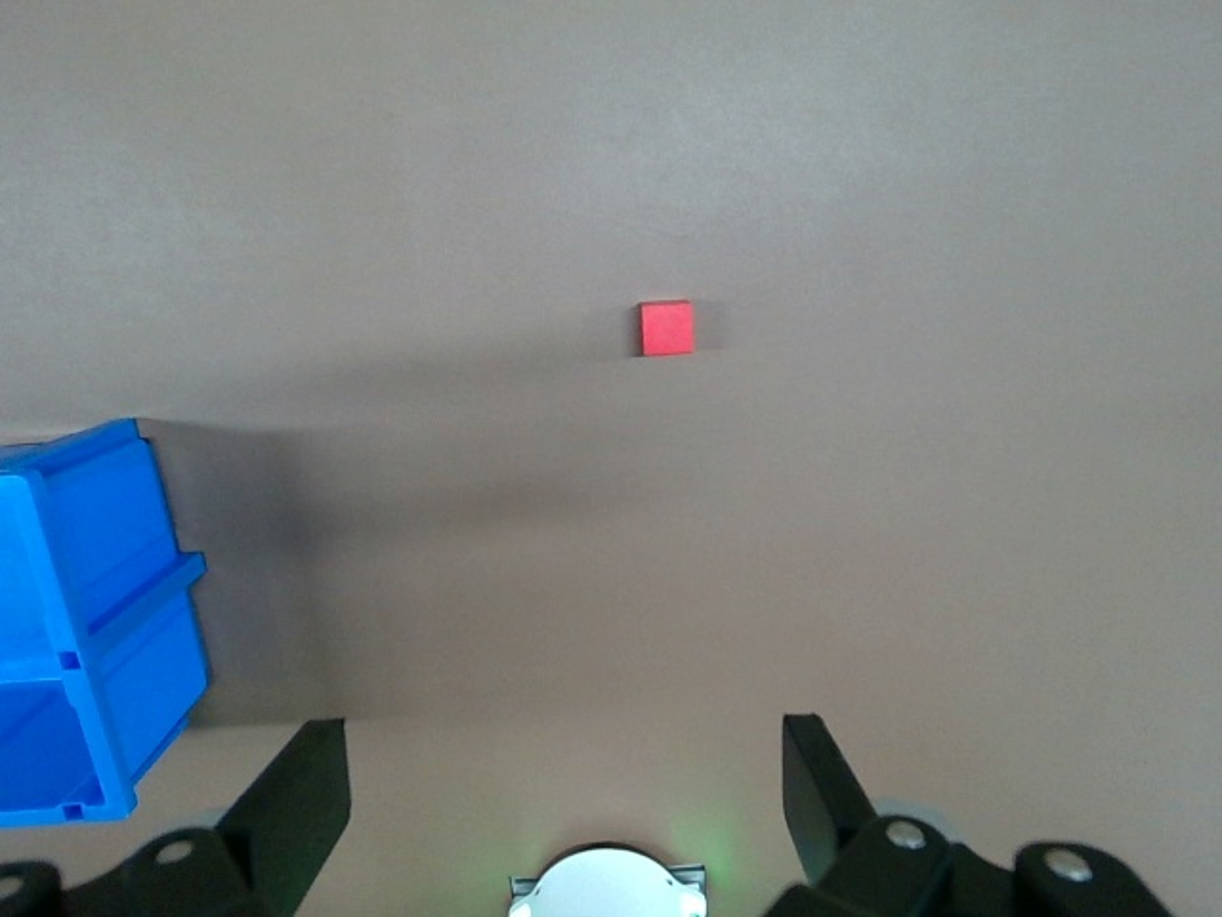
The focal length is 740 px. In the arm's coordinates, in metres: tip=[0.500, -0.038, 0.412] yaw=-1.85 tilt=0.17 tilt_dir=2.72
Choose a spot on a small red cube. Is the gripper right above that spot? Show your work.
Small red cube: pixel (669, 323)
Going straight down, the gripper lands at: (607, 387)
Gap right in the image ≈ 0.045 m
Gap up in the image ≈ 0.050 m
Image right, in the arm's axes = (cos(yaw), sin(yaw)) = (cos(-1.85), sin(-1.85)) = (-0.276, -0.961)
Image up, in the arm's axes = (-sin(yaw), cos(yaw)) = (0.961, -0.276)
Move = gap right × image right + gap up × image up = 0.045 × (-0.276, -0.961) + 0.050 × (0.961, -0.276) = (0.036, -0.057) m
Target = tip + move = (0.500, -0.038) + (0.036, -0.057) = (0.536, -0.095) m
Length of the move = √(0.036² + (-0.057)²) = 0.067 m
Lined up (within 0.02 m)? 0.067 ≥ 0.02, so no
